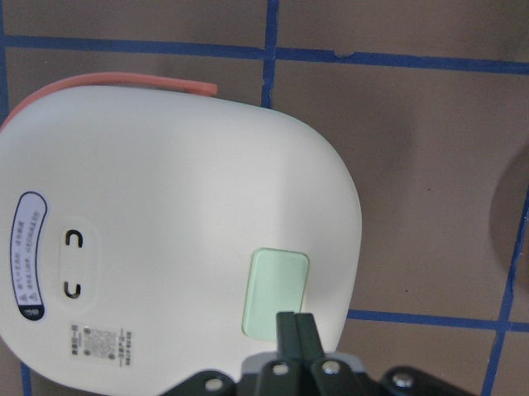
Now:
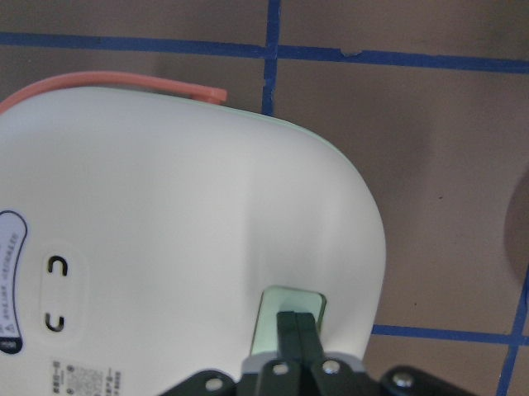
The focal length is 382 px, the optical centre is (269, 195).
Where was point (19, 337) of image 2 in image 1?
[41, 304]
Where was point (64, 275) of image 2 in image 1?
[80, 248]
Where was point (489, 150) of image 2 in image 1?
[473, 145]
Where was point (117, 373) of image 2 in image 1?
[128, 333]
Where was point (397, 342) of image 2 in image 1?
[389, 328]
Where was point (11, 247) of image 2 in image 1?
[33, 224]
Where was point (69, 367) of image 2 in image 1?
[85, 330]
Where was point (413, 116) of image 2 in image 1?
[402, 113]
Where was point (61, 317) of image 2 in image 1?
[78, 285]
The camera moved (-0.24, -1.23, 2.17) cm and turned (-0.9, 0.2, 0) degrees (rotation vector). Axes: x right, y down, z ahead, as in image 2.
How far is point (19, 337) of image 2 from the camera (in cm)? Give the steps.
Match in image 1: (41, 304)
Lens distortion: small
With the camera's turn undone = (41, 304) rotated by (0.9, -0.2, 0) degrees = (40, 298)
Shift in y = 298 − 337 = -39 px
Pixels from centre = 298 − 195 = 103 px
Depth = (focal length × move down − pixels from centre × move ahead) / shift = (382 × (-1.23) − 103 × 2.17) / (-39) = (-469.86 − 223.51) / (-39) = -693.37 / (-39) = 17.8 cm
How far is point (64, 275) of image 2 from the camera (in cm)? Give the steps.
Match in image 1: (80, 248)
Lens distortion: small
With the camera's turn undone = (80, 248) rotated by (0.9, -0.2, 0) degrees = (79, 242)
Shift in y = 242 − 275 = -33 px
Pixels from centre = 242 − 195 = 47 px
Depth = (focal length × move down − pixels from centre × move ahead) / shift = (382 × (-1.23) − 47 × 2.17) / (-33) = (-469.86 − 101.99) / (-33) = -571.85 / (-33) = 17.3 cm
